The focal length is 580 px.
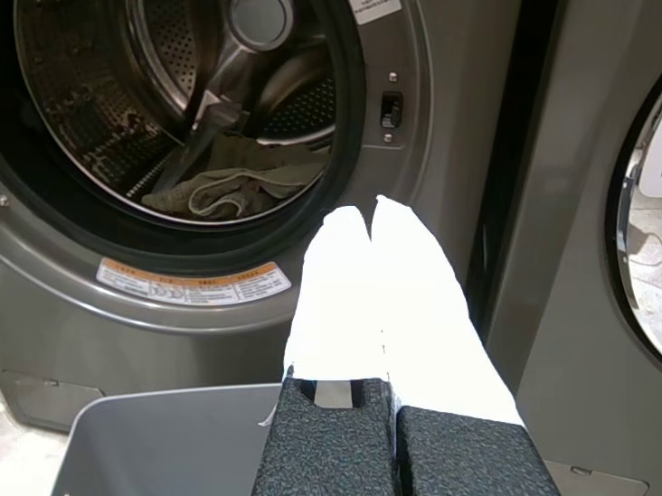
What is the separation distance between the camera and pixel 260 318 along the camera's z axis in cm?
71.0

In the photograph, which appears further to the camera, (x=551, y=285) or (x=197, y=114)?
(x=197, y=114)

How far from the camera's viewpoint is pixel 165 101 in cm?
111.3

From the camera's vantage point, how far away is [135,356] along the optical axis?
776mm

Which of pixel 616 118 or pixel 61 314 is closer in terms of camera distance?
pixel 616 118

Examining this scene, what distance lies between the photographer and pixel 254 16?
3.322ft

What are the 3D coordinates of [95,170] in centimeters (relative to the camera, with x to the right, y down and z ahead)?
(-32.3, -10.7, 79.2)

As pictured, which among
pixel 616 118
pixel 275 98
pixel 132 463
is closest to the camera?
pixel 616 118

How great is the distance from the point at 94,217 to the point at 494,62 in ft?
1.686

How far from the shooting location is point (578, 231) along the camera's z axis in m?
0.555

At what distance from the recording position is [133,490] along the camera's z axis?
0.712 meters

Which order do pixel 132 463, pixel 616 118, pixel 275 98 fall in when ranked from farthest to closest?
pixel 275 98 → pixel 132 463 → pixel 616 118

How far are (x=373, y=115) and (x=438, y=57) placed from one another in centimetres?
10.4

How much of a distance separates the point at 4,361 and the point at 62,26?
483mm

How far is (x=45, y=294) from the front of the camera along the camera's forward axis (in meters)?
0.725

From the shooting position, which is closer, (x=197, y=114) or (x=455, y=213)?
(x=455, y=213)

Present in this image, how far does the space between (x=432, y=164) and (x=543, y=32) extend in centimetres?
15.1

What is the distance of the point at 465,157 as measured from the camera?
0.561m

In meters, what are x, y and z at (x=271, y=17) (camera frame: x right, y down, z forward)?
(-0.104, -0.399, 1.006)

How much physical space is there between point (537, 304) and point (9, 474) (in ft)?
2.650

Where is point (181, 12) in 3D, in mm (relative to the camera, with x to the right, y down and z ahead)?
(-265, -416, 1022)

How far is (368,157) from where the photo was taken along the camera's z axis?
1.994ft

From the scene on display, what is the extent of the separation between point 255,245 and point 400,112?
9.09 inches
